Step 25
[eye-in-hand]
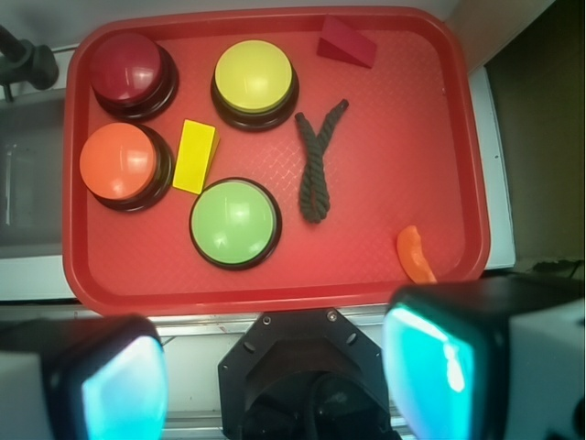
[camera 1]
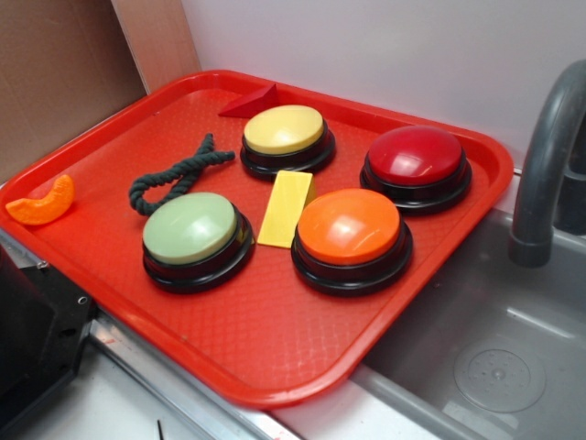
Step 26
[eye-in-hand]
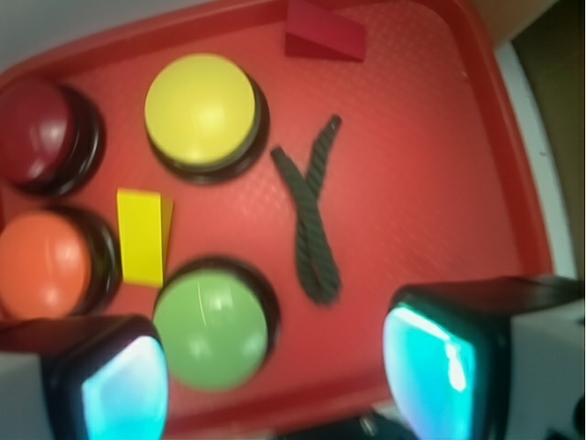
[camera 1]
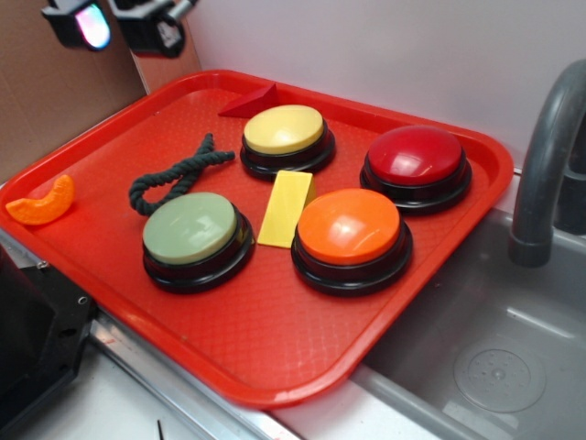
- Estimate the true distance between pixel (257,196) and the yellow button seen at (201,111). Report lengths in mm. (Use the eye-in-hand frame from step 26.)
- About 69 millimeters, straight-line.
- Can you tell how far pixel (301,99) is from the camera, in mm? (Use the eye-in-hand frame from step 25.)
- Roughly 309 millimeters from the viewpoint.
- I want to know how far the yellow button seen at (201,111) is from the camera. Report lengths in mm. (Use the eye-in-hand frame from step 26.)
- Approximately 190 millimeters.
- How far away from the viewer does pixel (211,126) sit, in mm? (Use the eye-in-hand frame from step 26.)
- About 190 millimeters from the camera.
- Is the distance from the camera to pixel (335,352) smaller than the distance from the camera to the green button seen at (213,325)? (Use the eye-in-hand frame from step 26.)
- No.
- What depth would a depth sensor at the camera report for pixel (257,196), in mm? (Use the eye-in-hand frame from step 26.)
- Somewhere near 220 millimeters.
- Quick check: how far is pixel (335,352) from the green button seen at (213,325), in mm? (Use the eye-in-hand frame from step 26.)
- They're about 92 millimeters apart.
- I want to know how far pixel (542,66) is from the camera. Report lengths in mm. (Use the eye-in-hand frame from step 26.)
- Looks like 221 millimeters.
